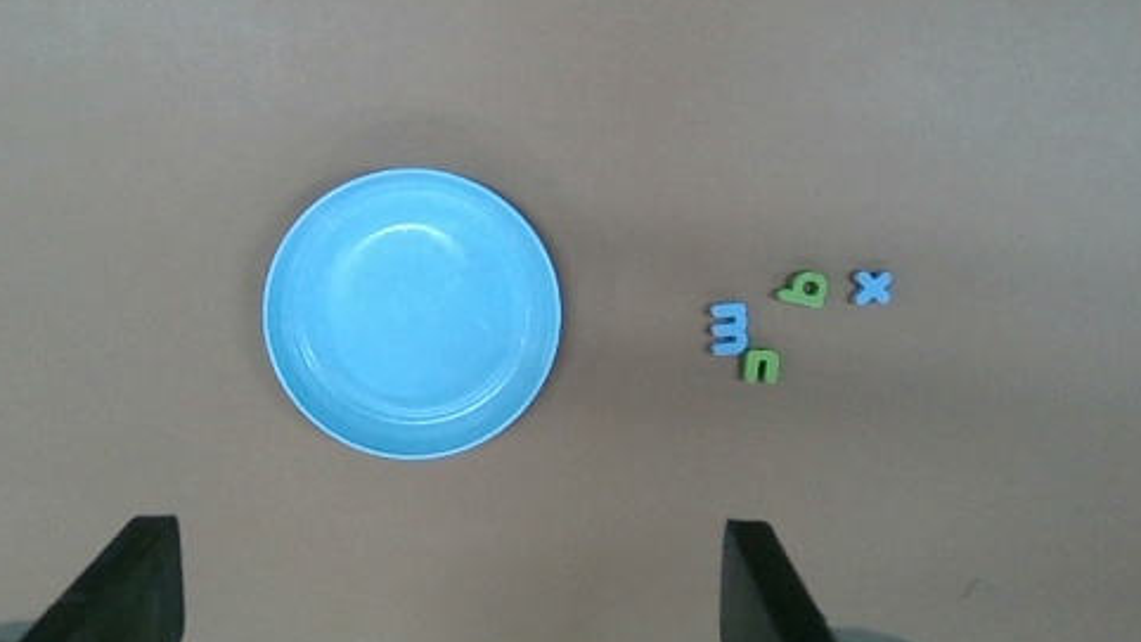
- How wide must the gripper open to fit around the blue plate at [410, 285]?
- 8 inches
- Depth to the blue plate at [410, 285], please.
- 25 inches
